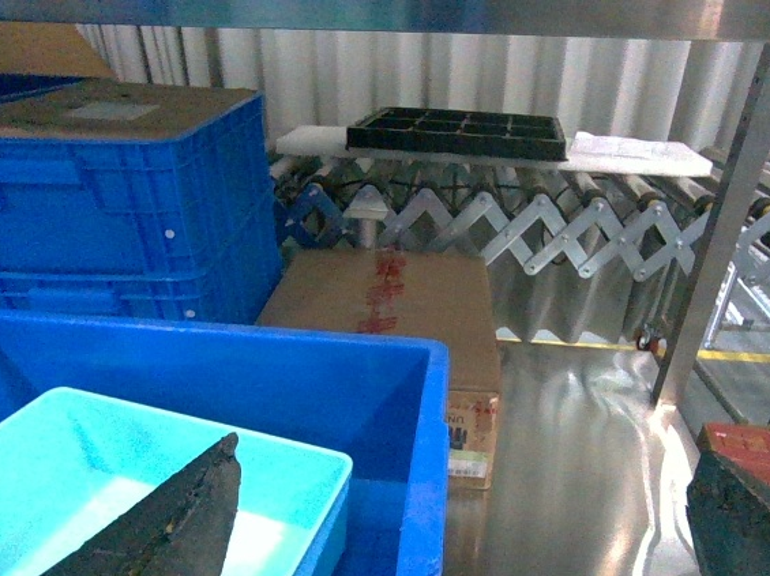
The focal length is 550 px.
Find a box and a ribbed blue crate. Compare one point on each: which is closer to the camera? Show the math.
Box: at (397, 293), depth ~ 95.4 cm
Ribbed blue crate: at (57, 204), depth ~ 61.8 cm
Compare the depths: 61.8 < 95.4
Answer: ribbed blue crate
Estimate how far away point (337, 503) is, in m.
0.438
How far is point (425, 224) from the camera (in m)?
1.126
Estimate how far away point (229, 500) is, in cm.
9.5
